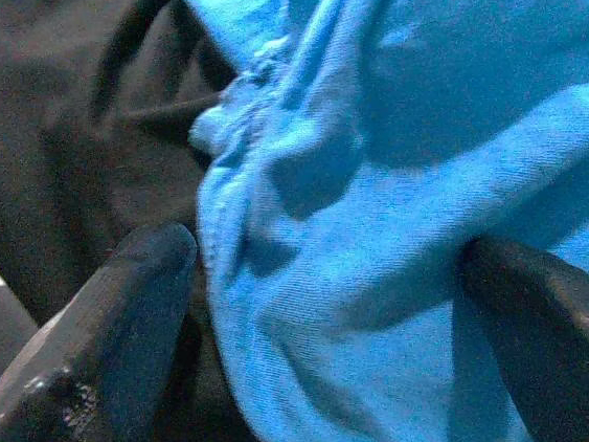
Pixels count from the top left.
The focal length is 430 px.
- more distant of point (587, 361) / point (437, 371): point (437, 371)
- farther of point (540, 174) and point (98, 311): point (540, 174)
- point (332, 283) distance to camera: 0.098 meters
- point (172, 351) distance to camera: 0.090 meters
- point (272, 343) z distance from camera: 0.105 meters
